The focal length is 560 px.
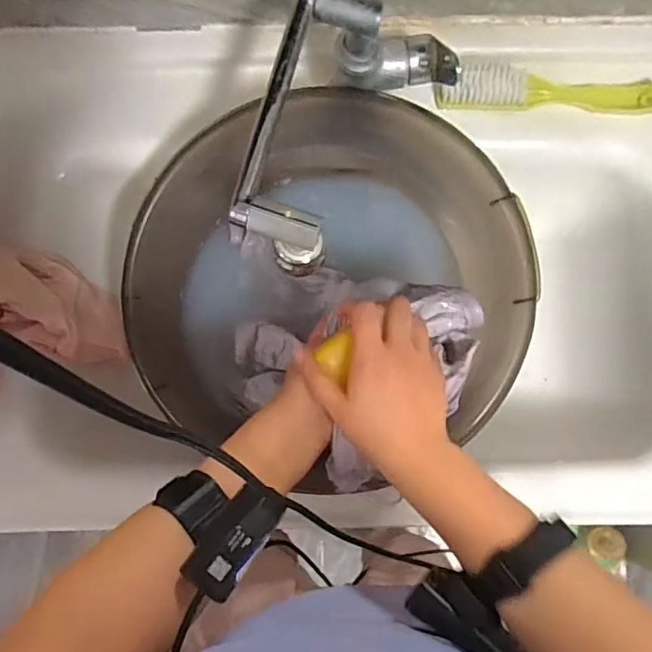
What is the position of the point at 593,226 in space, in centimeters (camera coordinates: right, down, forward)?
(30.5, -11.0, 65.8)

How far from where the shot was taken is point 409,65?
538 mm

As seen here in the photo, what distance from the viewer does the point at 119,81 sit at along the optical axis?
69.9 centimetres

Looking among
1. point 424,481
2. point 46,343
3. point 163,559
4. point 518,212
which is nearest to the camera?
point 163,559

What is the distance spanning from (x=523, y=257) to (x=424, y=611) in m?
0.311

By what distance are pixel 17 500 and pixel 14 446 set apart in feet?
0.207

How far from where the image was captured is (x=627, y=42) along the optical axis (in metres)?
0.633

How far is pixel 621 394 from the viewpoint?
65.5 cm

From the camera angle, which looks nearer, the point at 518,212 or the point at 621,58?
the point at 518,212

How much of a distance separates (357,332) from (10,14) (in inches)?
18.72

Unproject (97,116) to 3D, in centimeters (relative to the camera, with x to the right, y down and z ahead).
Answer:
(-27.1, -24.4, 70.1)

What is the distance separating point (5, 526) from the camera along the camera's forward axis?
612 millimetres

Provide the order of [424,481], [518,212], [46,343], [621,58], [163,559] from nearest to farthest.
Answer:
1. [163,559]
2. [424,481]
3. [518,212]
4. [46,343]
5. [621,58]

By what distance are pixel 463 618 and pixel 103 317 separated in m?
0.497

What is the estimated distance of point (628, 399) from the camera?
65.0cm

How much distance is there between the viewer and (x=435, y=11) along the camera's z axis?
1.926 feet

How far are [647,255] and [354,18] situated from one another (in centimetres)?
40.3

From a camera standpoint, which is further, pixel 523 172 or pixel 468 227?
pixel 523 172

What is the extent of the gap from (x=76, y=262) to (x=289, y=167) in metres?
0.262

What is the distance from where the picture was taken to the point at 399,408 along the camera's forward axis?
1.317ft

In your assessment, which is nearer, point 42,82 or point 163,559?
point 163,559

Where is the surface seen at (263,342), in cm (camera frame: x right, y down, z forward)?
(-6.7, 2.1, 61.1)

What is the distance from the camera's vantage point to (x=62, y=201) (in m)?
0.626
